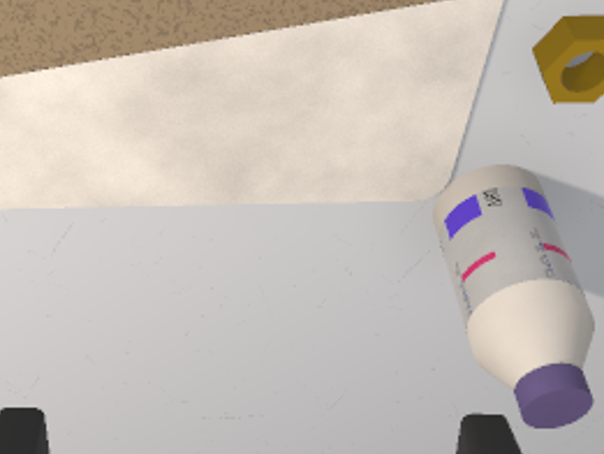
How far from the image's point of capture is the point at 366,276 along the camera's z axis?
559 mm

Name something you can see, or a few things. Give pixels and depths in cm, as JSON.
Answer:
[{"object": "nut", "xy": [588, 70], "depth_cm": 47.2}, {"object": "bottle", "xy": [517, 290], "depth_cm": 46.1}]

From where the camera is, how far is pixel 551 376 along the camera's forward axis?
44.3 centimetres

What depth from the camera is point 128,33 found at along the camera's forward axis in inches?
12.21

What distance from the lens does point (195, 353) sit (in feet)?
1.92

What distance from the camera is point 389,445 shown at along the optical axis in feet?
2.24
